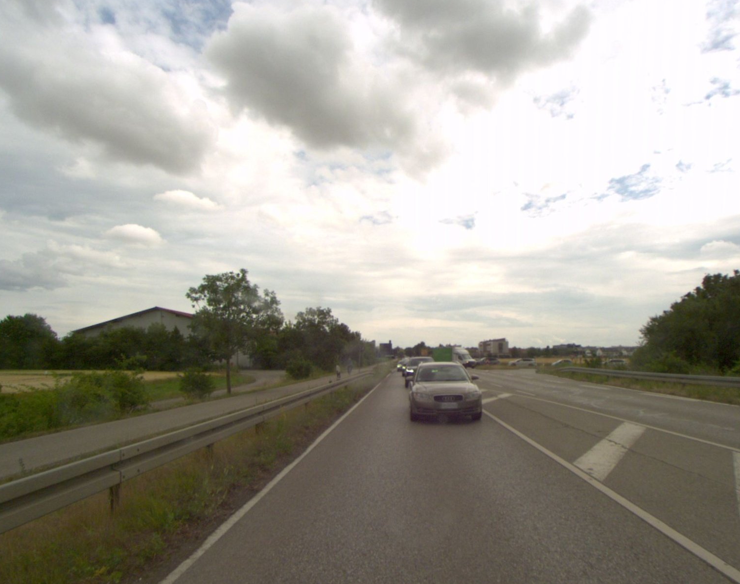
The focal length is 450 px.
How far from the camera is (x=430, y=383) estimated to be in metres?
12.6

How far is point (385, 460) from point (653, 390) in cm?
1457

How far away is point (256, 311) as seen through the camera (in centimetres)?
2366

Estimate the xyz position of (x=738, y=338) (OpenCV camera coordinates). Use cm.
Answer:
(2383, 293, 2671)

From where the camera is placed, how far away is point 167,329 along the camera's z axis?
62.3 metres

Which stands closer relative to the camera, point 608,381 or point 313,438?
point 313,438

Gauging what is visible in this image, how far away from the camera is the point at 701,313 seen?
26846 millimetres

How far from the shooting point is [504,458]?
677cm

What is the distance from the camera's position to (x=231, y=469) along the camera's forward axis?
19.2ft

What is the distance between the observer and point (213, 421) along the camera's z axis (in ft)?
43.0

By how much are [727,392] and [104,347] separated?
66.9m

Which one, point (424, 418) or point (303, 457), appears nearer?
point (303, 457)

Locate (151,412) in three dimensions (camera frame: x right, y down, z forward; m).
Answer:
(-7.24, 4.08, 15.13)

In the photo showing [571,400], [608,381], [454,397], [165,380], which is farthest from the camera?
[165,380]

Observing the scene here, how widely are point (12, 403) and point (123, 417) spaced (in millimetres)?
3334

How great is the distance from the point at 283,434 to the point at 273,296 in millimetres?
17826

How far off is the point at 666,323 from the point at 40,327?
72706 millimetres

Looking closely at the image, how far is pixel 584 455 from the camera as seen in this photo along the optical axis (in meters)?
6.74

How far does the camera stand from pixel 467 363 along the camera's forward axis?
6299 cm

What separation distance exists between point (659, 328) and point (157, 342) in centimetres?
5806

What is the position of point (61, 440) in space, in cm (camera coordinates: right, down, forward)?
(-699, 344, 1040)

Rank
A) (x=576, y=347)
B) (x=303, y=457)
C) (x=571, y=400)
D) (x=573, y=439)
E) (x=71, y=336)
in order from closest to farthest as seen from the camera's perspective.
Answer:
(x=303, y=457) → (x=573, y=439) → (x=571, y=400) → (x=576, y=347) → (x=71, y=336)

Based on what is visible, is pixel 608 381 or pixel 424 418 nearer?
pixel 424 418
